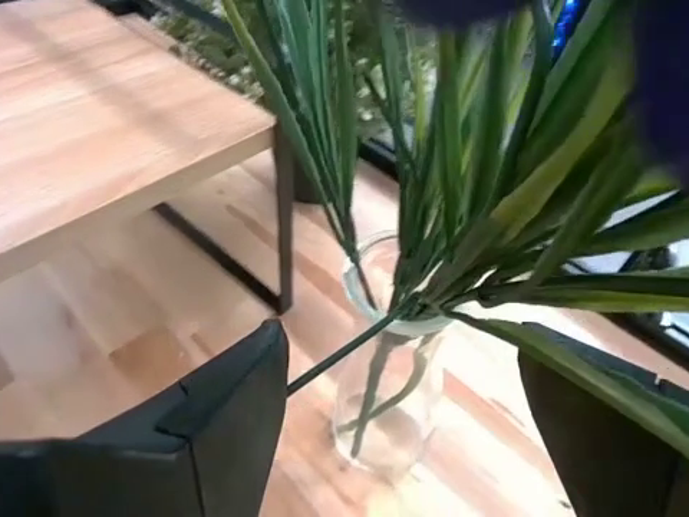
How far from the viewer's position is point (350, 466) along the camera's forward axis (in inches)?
10.12

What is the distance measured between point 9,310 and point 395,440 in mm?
260

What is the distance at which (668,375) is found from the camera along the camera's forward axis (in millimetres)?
309

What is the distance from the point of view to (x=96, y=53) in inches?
9.77

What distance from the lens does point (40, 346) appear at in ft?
0.965

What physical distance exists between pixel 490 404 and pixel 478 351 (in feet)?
0.126

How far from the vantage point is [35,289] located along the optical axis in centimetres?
32.3

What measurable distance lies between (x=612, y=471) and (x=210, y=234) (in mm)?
337

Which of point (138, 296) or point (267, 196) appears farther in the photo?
point (267, 196)

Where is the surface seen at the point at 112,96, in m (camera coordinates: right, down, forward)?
(-0.108, -0.076, 0.222)

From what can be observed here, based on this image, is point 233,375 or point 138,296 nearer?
point 233,375

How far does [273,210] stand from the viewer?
394 mm

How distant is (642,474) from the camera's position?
0.064 m

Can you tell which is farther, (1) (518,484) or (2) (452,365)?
(2) (452,365)

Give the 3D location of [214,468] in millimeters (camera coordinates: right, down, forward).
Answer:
(-18, 30, 66)

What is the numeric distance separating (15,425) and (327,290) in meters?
0.198

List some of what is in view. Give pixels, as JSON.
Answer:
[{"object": "clear vase", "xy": [386, 376]}]

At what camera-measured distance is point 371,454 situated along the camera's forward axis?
25.7 cm
